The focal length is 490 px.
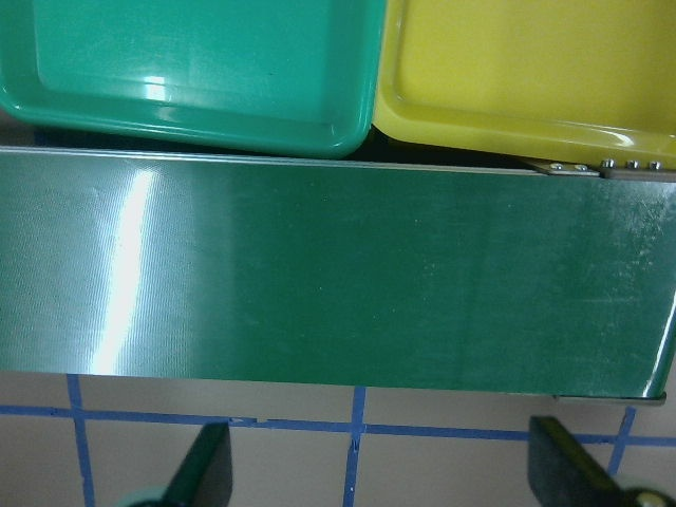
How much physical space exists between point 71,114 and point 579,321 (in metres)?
0.359

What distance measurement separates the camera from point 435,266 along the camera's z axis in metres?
0.308

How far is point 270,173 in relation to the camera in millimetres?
290

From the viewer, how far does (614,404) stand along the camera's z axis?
1.108ft

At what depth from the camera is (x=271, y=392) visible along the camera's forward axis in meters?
0.423

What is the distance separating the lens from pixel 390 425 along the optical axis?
433 mm

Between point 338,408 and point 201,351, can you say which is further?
point 338,408

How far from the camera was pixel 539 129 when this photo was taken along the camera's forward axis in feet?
1.095

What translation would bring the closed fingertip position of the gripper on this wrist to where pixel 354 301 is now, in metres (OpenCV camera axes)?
(-0.003, -0.027, 0.156)

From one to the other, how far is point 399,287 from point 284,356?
0.090 meters

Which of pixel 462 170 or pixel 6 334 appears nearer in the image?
pixel 462 170

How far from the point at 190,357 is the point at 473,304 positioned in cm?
19.0

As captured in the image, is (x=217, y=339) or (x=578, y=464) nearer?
(x=578, y=464)

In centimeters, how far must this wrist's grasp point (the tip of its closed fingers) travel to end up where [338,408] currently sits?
27.9

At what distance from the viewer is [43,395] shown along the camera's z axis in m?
0.424

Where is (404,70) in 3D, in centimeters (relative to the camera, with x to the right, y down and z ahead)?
(4.3, -12.5, 33.5)

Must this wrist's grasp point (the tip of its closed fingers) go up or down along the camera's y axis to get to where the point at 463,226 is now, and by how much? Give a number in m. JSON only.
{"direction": "up", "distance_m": 0.074}

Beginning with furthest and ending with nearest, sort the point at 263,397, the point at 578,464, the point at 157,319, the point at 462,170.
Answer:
the point at 263,397
the point at 157,319
the point at 462,170
the point at 578,464

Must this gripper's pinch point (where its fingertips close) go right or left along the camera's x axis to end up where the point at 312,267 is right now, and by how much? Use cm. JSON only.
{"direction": "left", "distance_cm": 2.9}

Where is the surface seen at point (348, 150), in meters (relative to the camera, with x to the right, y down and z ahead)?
(0.005, -0.068, 0.322)

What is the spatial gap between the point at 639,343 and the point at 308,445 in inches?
10.94

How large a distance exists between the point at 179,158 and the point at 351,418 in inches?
10.54

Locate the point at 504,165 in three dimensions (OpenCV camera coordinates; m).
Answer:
(0.110, -0.059, 0.328)

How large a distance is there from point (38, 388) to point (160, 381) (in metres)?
0.106

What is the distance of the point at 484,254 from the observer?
0.305 meters

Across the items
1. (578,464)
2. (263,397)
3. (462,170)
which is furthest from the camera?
(263,397)

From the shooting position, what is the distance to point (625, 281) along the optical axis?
31.0 cm
